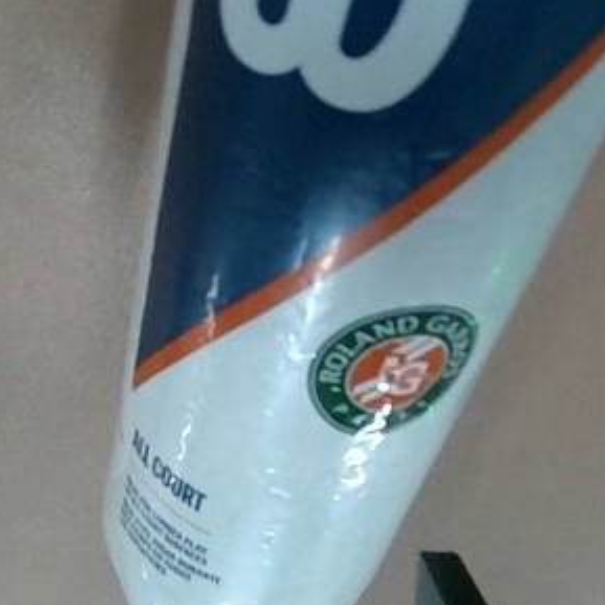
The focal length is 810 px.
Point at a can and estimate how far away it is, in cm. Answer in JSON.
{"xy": [392, 199], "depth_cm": 11.4}
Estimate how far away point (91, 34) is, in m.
0.18
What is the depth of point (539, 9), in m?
0.10
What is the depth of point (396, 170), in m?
0.11
